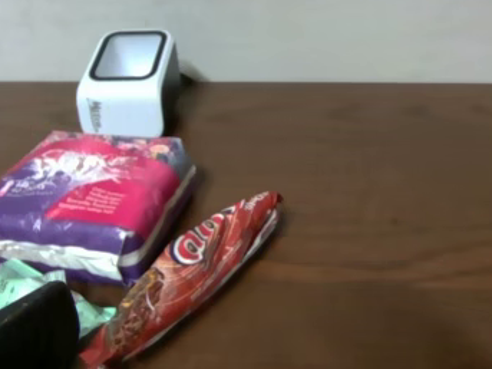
If the photo were cut vertically halfway between the red wrapper at pixel (205, 256) and the green packet at pixel (20, 279), would the red wrapper at pixel (205, 256) be on the right or left piece?
right
If a robot mixed up left and right and fetched what it thought was the left one of the green packet at pixel (20, 279) and the red wrapper at pixel (205, 256) in this image, which would it bring, the red wrapper at pixel (205, 256) or the green packet at pixel (20, 279)?
the red wrapper
If the robot collected items in top-down order as shown in the photo, which of the snack wrapper at pixel (78, 213) or the green packet at pixel (20, 279) would be collected earlier?
the snack wrapper
Suppose the snack wrapper at pixel (78, 213) moved straight down the image without any sideways drift. Would it end up in the right half of the frame?
no
